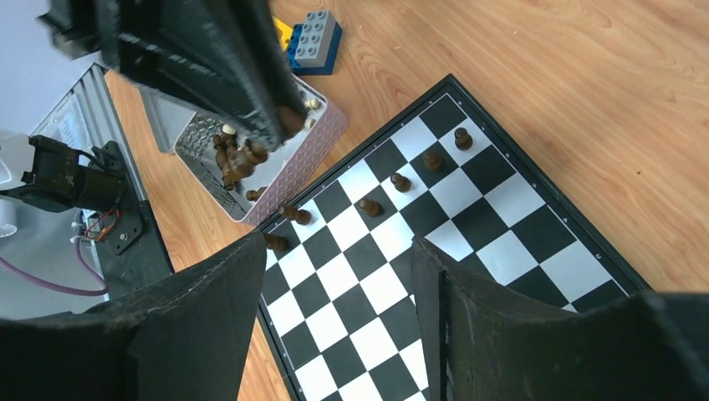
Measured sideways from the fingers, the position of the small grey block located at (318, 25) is 1.3in left.
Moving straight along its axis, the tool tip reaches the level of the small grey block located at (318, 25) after 13.5in.
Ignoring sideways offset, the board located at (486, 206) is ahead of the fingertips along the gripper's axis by 4.6in.
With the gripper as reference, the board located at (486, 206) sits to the right.
